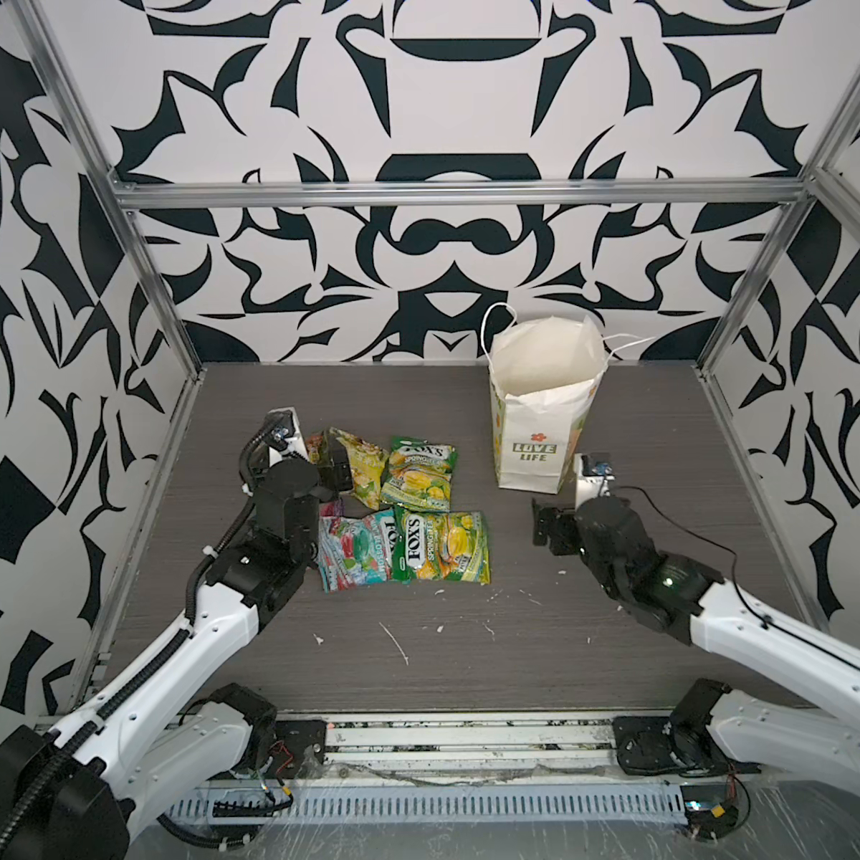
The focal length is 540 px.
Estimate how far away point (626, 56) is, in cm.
80.7
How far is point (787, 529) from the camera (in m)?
1.022
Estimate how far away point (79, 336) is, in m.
0.890
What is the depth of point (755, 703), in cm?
62.0
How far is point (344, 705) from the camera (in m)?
0.796
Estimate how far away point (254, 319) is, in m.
1.187
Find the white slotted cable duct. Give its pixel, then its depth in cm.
(522, 800), 71.7 cm
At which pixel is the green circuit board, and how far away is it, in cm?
(707, 808), 71.9 cm
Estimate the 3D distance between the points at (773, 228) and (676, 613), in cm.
80.6
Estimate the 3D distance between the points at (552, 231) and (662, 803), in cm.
92.5
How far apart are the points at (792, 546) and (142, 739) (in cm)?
105.8
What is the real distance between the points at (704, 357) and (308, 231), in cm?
92.4
